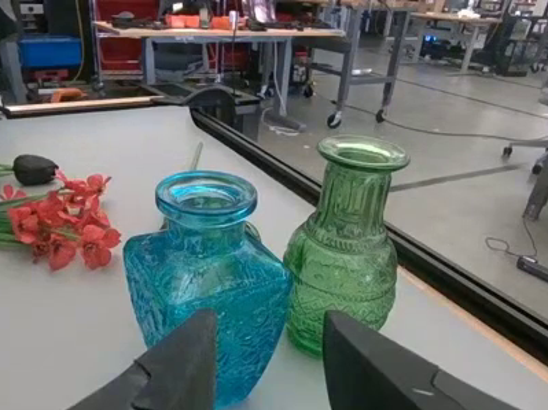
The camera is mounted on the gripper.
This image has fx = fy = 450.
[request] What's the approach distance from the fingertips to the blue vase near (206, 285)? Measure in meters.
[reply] 0.080 m.
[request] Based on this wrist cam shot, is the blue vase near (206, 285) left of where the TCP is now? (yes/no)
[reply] Yes.
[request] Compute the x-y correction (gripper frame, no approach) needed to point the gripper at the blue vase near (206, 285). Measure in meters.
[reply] Left: 0.022 m, down: 0.028 m.
